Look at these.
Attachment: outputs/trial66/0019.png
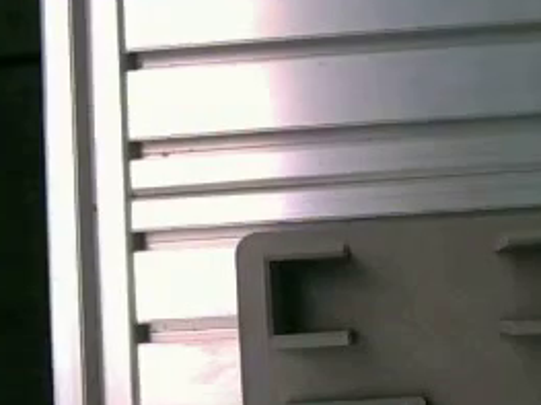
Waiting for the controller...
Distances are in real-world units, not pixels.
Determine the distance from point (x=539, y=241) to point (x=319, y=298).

Around 9.5 cm, point to point.

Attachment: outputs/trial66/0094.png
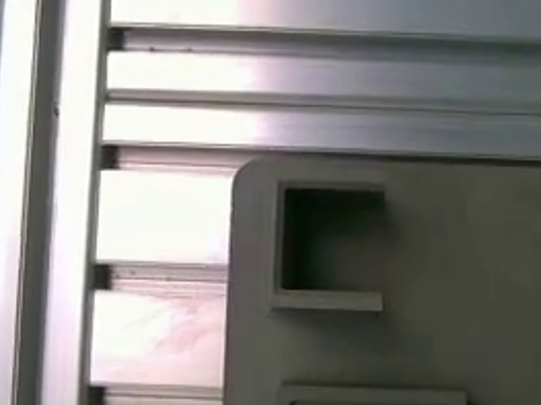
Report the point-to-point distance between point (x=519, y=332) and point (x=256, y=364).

8.5 cm

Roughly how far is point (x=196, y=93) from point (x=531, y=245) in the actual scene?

About 12.1 cm.

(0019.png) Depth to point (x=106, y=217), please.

It's roughly 36.3 cm from the lens.

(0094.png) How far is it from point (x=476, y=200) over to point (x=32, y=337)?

The distance is about 15.3 cm.

